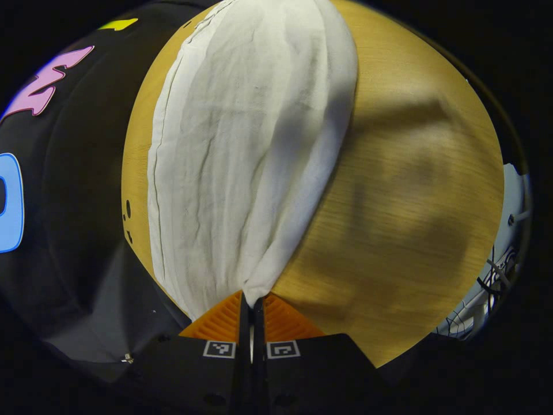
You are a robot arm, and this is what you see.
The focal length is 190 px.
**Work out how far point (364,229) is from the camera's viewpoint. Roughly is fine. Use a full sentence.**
Point (364,229) appears at a camera distance of 0.09 m.

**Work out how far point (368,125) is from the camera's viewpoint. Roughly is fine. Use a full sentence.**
Point (368,125) appears at a camera distance of 0.08 m.

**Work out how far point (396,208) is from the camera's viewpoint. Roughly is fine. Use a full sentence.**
Point (396,208) appears at a camera distance of 0.08 m.

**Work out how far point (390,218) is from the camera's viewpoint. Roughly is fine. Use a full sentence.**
Point (390,218) appears at a camera distance of 0.08 m.

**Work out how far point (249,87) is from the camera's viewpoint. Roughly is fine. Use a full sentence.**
Point (249,87) appears at a camera distance of 0.12 m.

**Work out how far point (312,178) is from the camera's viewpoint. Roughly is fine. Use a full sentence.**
Point (312,178) appears at a camera distance of 0.10 m.

